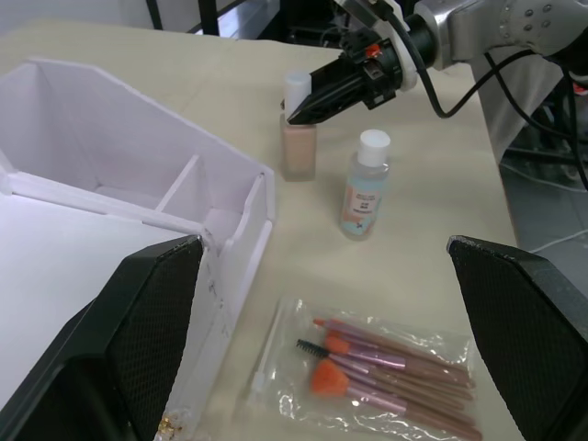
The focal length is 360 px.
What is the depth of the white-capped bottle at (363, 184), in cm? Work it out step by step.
True span: about 3.0 cm
Edges: (347, 181), (384, 188)
Apparent span = sqrt((384 - 347)^2 + (188 - 181)^2) = 38 px
Depth = focal length * true span / apparent span = 360 * 3.0 / 38 = 28.4 cm
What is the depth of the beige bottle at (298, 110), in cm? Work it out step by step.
True span: about 11.3 cm
Edges: (298, 72), (298, 181)
Apparent span = 181 - 72 = 109 px
Depth = focal length * true span / apparent span = 360 * 11.3 / 109 = 37.3 cm
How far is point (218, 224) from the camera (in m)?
0.320
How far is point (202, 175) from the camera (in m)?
0.297
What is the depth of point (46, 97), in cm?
27.1
